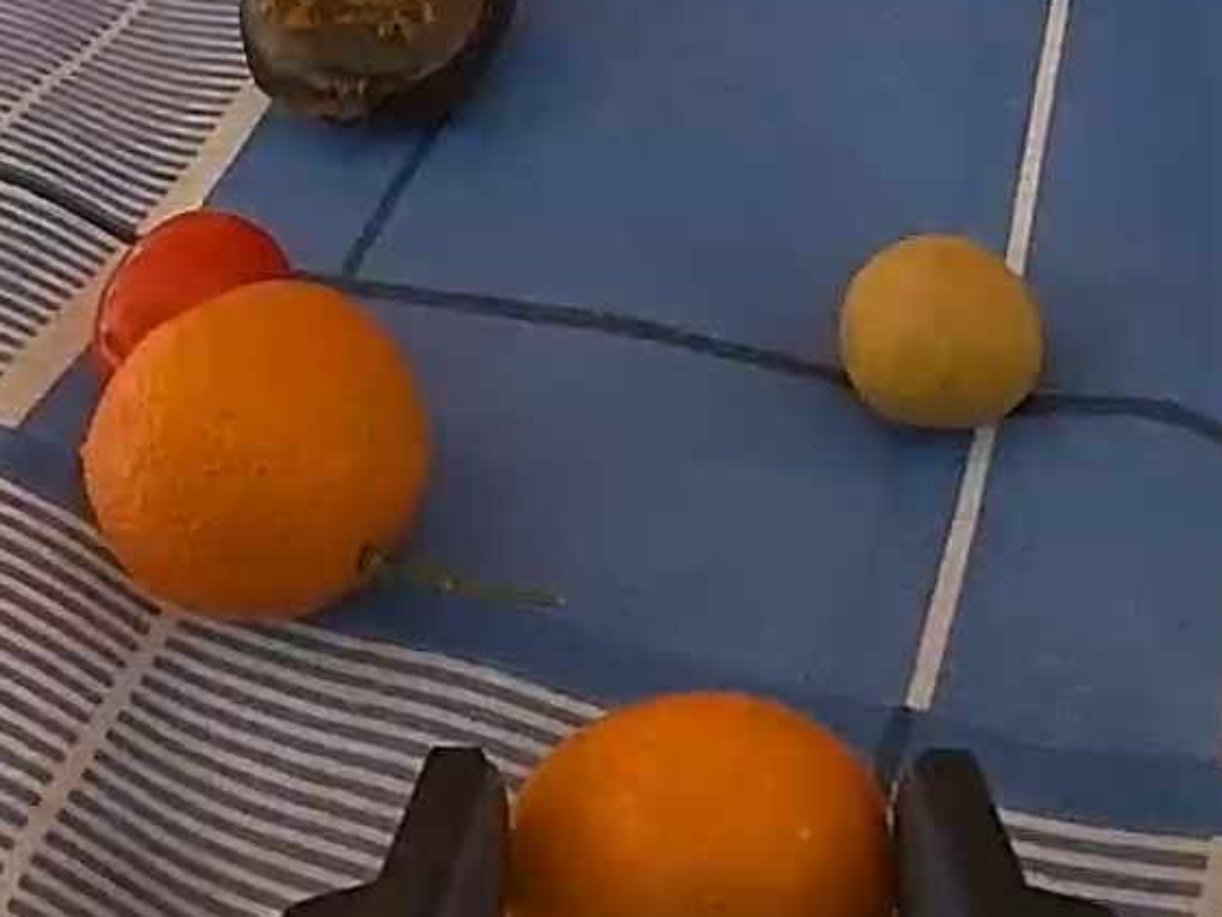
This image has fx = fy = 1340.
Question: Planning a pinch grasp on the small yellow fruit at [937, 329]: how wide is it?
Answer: about 1.0 inches

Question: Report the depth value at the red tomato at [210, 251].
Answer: about 6.9 inches

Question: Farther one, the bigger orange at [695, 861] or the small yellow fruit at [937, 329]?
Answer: the small yellow fruit

